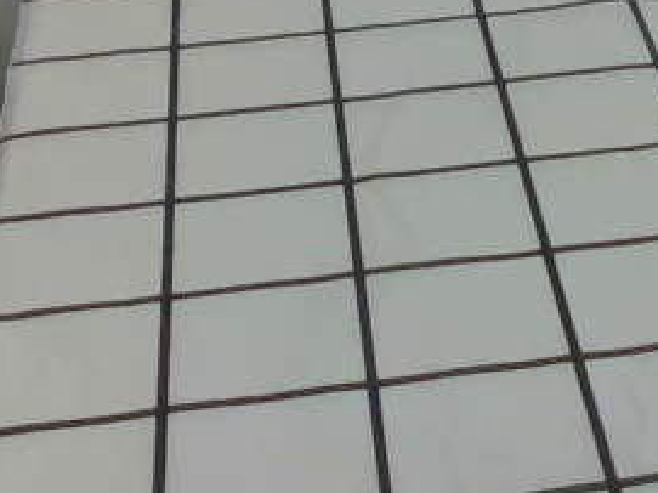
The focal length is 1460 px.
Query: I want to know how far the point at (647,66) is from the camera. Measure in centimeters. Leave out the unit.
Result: 47.6
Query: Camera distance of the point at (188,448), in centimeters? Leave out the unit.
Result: 37.0
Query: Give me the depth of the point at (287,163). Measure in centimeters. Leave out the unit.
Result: 45.4
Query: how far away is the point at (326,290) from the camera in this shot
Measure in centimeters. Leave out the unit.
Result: 40.9
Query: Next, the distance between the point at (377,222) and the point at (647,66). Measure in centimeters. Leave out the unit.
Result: 11.5
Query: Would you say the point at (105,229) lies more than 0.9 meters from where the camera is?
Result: no
